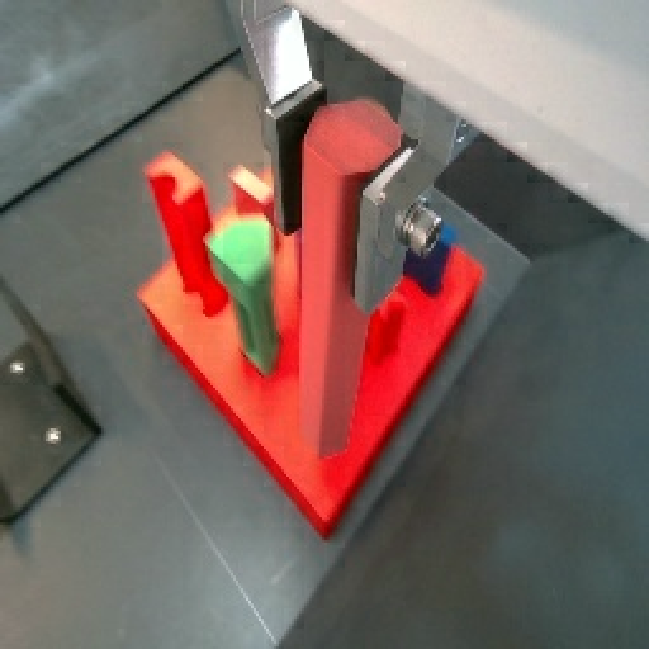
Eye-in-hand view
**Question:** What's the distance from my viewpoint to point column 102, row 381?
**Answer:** 38.0 cm

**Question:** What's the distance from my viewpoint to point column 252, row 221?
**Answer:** 25.8 cm

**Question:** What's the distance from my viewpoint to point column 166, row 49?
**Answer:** 56.2 cm

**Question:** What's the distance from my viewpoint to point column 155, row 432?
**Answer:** 35.7 cm

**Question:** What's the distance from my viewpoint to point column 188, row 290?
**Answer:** 35.8 cm

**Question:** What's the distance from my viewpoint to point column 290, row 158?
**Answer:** 13.8 cm

